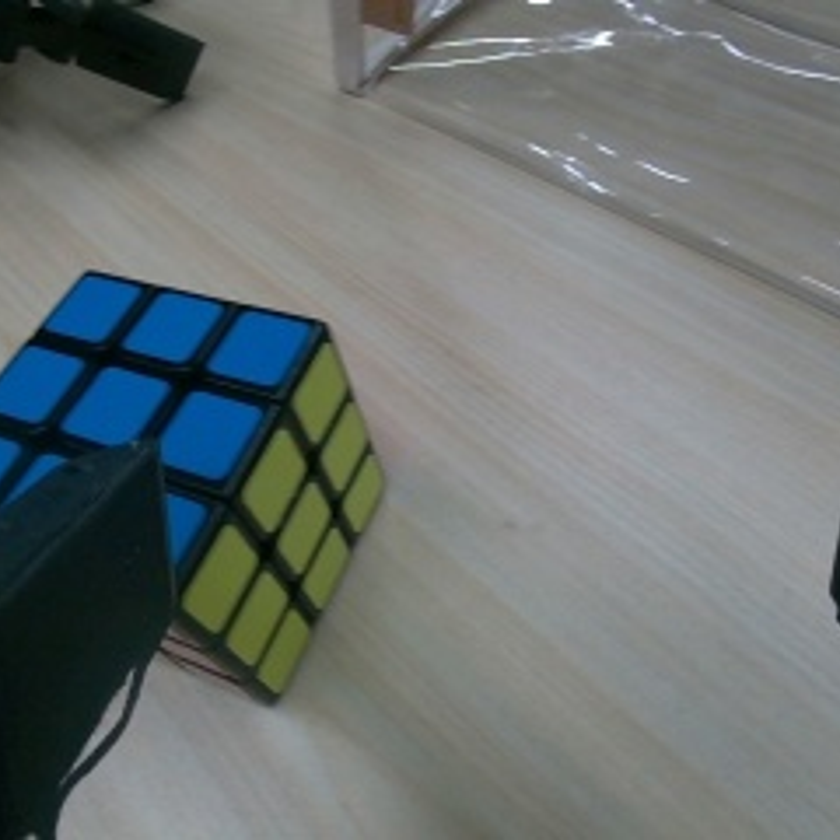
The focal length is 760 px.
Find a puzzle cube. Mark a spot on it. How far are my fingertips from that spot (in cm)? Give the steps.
Where the fingertips would meet: at (492, 464), depth ≈ 11.2 cm
Puzzle cube: at (183, 369), depth ≈ 13.5 cm
Ahead = object depth − fingertip depth = 13.5 − 11.2 = 2.3 cm
Right of the fingertips ≈ -5.3 cm
Down from the fingertips ≈ -1.5 cm
Distance = √(ahead² + right² + down²) = √(2.3² + (-5.3)² + (-1.5)²) = 6.0 cm
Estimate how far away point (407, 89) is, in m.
0.269
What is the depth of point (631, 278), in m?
0.208
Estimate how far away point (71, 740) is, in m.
0.066
